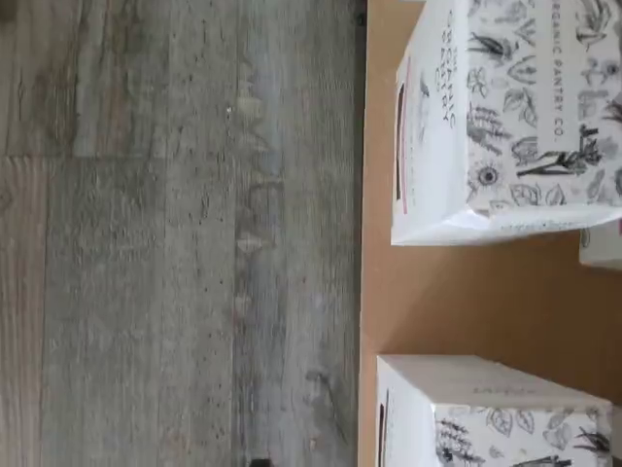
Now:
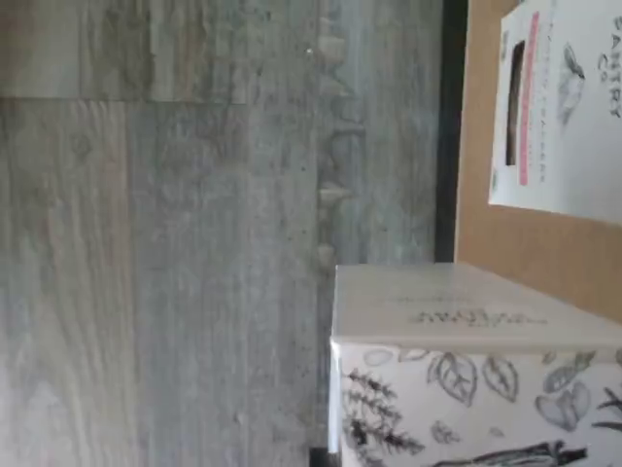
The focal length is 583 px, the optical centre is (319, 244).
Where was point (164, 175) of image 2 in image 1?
[82, 225]
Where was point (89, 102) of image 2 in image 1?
[14, 158]
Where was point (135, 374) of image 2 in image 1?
[39, 432]
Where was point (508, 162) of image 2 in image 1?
[398, 197]
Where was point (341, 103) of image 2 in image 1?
[260, 157]
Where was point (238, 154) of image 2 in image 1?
[156, 205]
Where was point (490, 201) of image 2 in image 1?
[391, 242]
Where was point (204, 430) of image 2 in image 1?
out of view
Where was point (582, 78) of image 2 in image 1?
[428, 96]
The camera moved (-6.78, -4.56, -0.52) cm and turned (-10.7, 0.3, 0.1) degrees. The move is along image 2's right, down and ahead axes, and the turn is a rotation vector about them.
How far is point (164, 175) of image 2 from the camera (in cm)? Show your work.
Match in image 1: (82, 225)
Lens distortion: small
Without the rotation = (82, 225) rotated by (10.7, -0.3, -0.1) degrees = (73, 114)
Shift in x = 73 - 164 = -91 px
Pixels from centre = 73 - 319 = -246 px
Depth = (focal length * move right - pixels from centre * move ahead) / shift = (583 * (-6.78) - (-246) * (-0.52)) / (-91) = (-3952.74 - 127.92) / (-91) = -4080.66 / (-91) = 44.8 cm
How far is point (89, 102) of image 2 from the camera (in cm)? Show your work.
Match in image 1: (14, 158)
Lens distortion: small
Without the rotation = (14, 158) rotated by (10.7, -0.3, -0.1) degrees = (-5, 42)
Shift in x = -5 - 89 = -94 px
Pixels from centre = -5 - 319 = -324 px
Depth = (focal length * move right - pixels from centre * move ahead) / shift = (583 * (-6.78) - (-324) * (-0.52)) / (-94) = (-3952.74 - 168.48) / (-94) = -4121.22 / (-94) = 43.8 cm
